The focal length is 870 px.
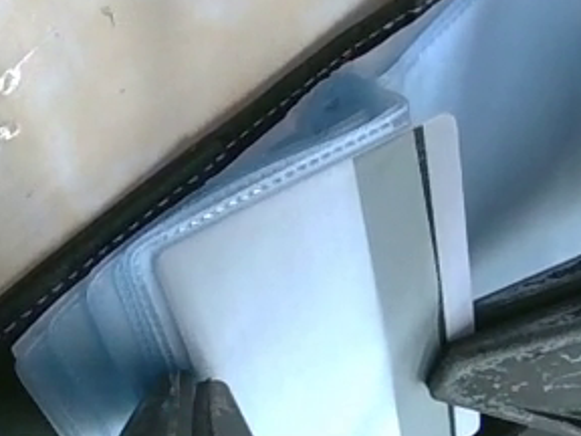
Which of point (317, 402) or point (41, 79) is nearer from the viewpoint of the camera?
point (41, 79)

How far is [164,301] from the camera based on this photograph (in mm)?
135

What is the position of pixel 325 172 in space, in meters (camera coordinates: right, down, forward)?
(0.005, -0.007, 0.142)

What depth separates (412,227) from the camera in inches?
6.12

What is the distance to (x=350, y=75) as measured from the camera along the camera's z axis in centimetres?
15.0

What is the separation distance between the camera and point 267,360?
0.499 ft

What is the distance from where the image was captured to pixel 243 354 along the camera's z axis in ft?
0.487

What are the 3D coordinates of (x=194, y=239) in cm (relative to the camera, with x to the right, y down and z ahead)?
(-1.5, 0.3, 13.4)

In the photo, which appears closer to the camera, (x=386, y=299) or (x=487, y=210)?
(x=386, y=299)

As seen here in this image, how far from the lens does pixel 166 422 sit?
11.4 cm

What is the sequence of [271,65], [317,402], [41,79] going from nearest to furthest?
[41,79], [271,65], [317,402]

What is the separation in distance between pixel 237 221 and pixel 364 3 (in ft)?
0.148

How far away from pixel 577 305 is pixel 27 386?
102 mm

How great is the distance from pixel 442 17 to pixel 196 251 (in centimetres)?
6.3

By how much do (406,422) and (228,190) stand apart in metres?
0.071

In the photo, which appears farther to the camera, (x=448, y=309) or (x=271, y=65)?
(x=448, y=309)

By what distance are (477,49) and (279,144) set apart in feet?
0.156

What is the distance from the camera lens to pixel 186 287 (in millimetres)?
136

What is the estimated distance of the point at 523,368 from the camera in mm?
168

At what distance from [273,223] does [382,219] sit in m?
0.021

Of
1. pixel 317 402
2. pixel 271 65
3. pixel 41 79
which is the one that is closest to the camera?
pixel 41 79

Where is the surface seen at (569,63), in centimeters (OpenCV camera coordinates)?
(5.7, -3.1, 19.1)

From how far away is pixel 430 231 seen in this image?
0.158 m
